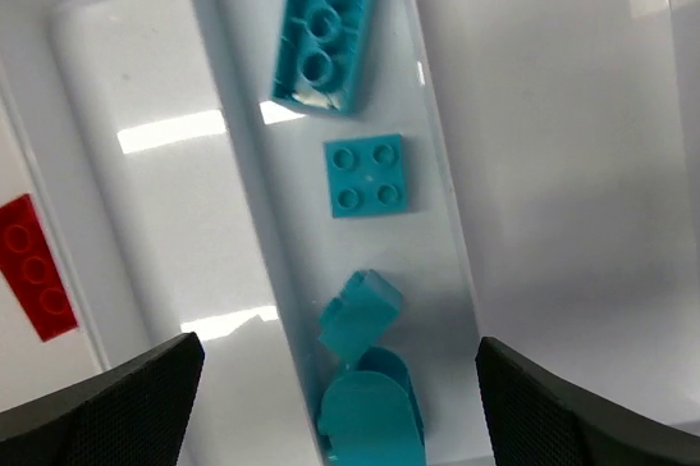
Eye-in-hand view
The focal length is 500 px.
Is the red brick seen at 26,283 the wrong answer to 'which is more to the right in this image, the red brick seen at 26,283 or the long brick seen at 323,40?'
Yes.
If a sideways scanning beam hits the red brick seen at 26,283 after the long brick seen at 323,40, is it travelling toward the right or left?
Left.
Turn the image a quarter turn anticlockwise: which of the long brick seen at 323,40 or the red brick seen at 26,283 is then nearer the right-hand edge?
The red brick.
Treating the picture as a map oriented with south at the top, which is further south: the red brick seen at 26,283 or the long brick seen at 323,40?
The long brick.
